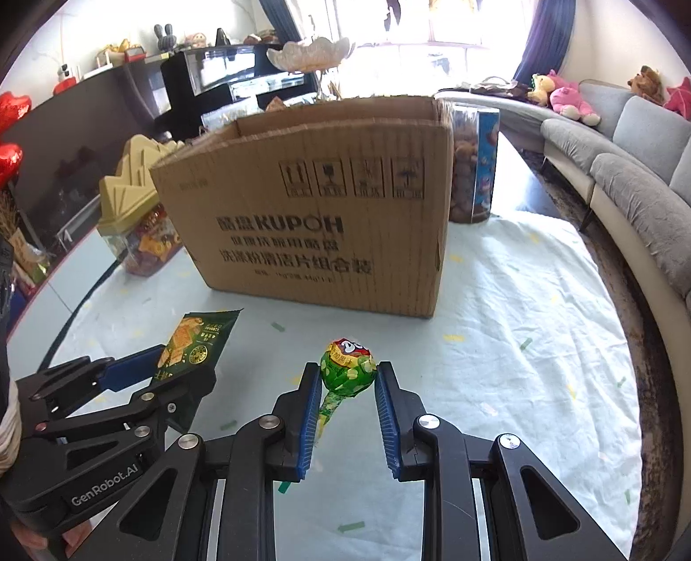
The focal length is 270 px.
Q1. What's the camera depth reading for the tabletop at column 521, row 328?
A1. 7.3 inches

Q2. Estimate the distance that separates the tabletop at column 521, row 328 and the lollipop at column 347, row 368.
A2. 6.4 inches

Q3. Quick one: the lollipop at column 347, row 368 or the spot at column 245, row 455, which is farther out from the camera?
A3. the lollipop at column 347, row 368

Q4. Which would the camera see as farther away: the spot at column 207, row 268 or the spot at column 394, row 528?
A4. the spot at column 207, row 268

Q5. Estimate depth: the spot at column 446, row 315.
A5. 8.2 inches

Q6. distance from camera to the spot at column 476, row 243?
A6. 10.6 inches

